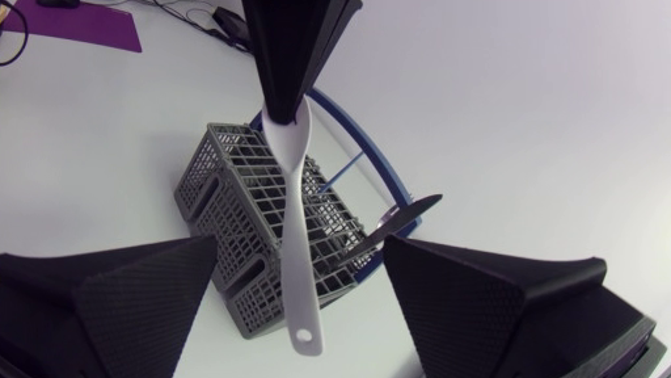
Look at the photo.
Which one is more distant from the lens: the spot at [248, 177] or the spot at [205, 66]? Return JSON.

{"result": "spot at [205, 66]"}

Which one is more distant from the lens: the spot at [364, 126] or the spot at [273, 273]? Return JSON.

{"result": "spot at [364, 126]"}

Which one is more distant from the lens: the spot at [241, 267] or the spot at [410, 46]? Return JSON.

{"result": "spot at [410, 46]"}

